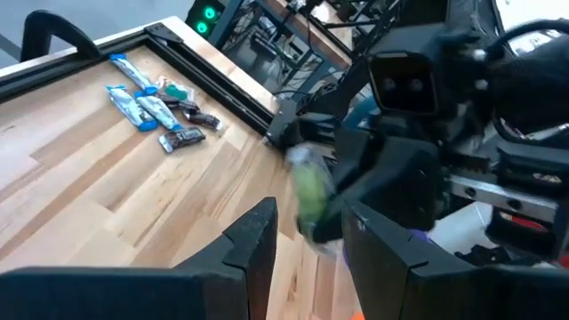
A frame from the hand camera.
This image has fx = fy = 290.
From where this photo was taken, how far away is the point at 474,49? Roughly is fine. Use a full sentence.
Answer:
The estimated depth of the point at 474,49 from the camera is 178 millimetres.
Is it the case that the point at 108,27 is closer to the camera than the point at 96,172? True or false?
Answer:
False.
closer one? the point at 289,39 / the point at 553,242
Use a full sentence.
Answer:
Comparing the point at 289,39 and the point at 553,242, the smaller distance from the camera belongs to the point at 553,242.
Depth order question: does the point at 205,177 come after the point at 387,271 going away from the camera? True or false?
Answer:
True.
How long would a straight line from the point at 289,39 to the point at 96,172 be? Roughly is fine. Use a full sentence.
Answer:
distance from the point at 289,39 to the point at 96,172 is roughly 2929 millimetres
